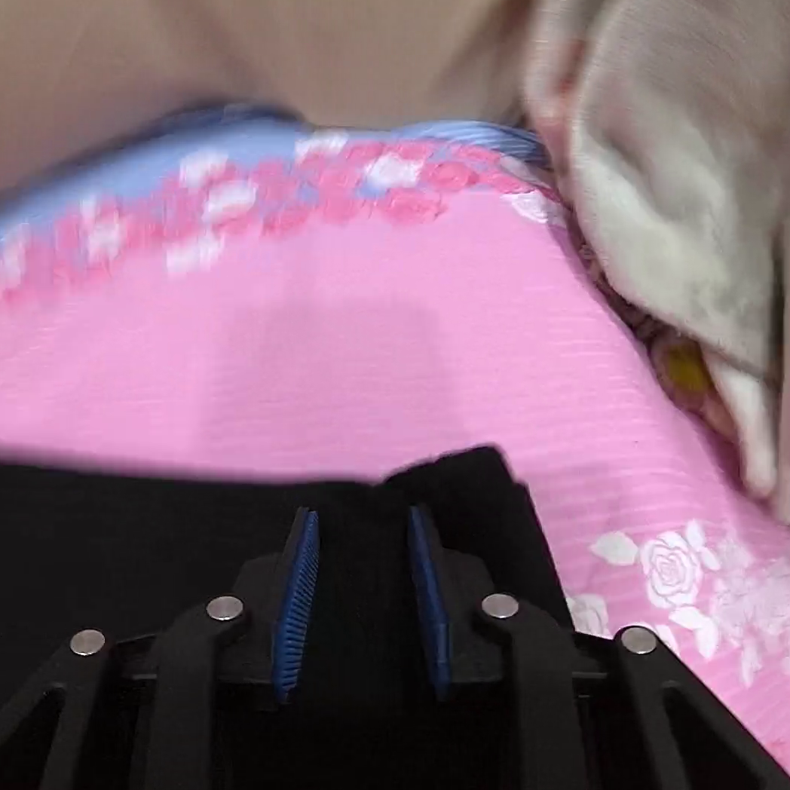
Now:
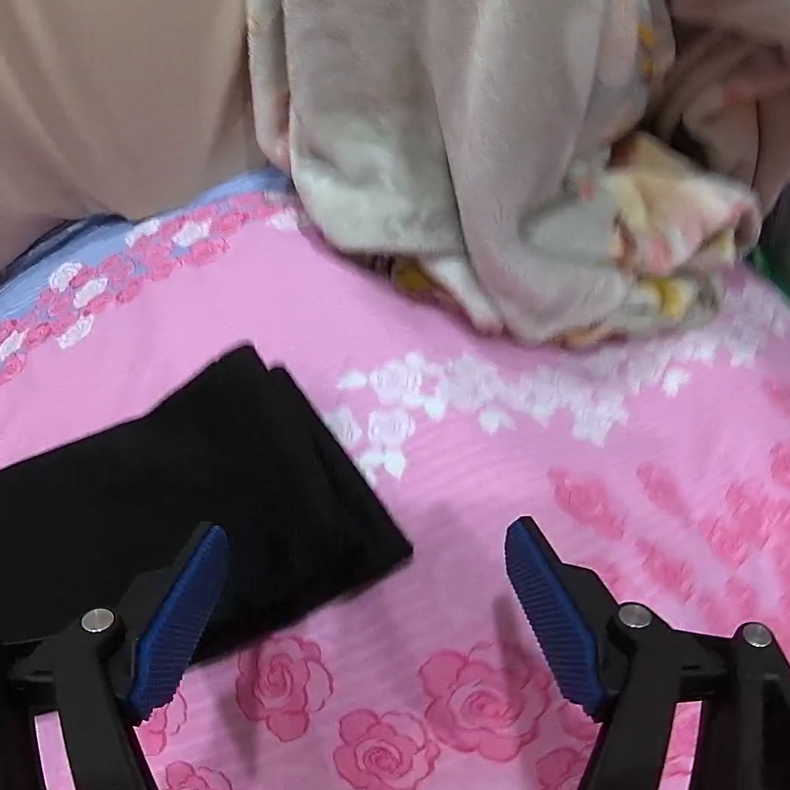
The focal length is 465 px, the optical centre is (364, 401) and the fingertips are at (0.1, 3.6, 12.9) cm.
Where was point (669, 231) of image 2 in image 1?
out of view
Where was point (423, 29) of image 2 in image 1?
out of view
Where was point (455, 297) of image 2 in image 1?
[739, 432]
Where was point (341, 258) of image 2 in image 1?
[603, 295]
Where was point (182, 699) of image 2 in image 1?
out of view
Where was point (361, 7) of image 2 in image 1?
out of view
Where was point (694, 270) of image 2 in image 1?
out of view
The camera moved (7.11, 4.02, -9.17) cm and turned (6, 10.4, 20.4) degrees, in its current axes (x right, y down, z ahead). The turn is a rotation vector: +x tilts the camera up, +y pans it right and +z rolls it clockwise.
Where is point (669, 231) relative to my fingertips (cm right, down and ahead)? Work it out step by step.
In image 1: out of view, so can't triangulate
Depth by eye: about 22.6 cm
Right of the camera: about 18.8 cm
Down from the camera: about -10.4 cm
Offset = (right, down, depth) - fingertips = (18.8, -10.4, 22.6) - (0.1, 3.6, 12.9) = (18.7, -14.0, 9.7) cm
If I closed now, would that point be between the fingertips? no
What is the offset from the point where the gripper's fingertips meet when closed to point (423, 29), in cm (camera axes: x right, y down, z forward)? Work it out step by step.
In image 1: out of view, so can't triangulate
Depth by eye: about 19.4 cm
Right of the camera: about 3.3 cm
Down from the camera: about -20.6 cm
Offset = (right, down, depth) - fingertips = (3.3, -20.6, 19.4) - (0.1, 3.6, 12.9) = (3.2, -24.2, 6.5) cm
If I closed now, would that point be between the fingertips? no
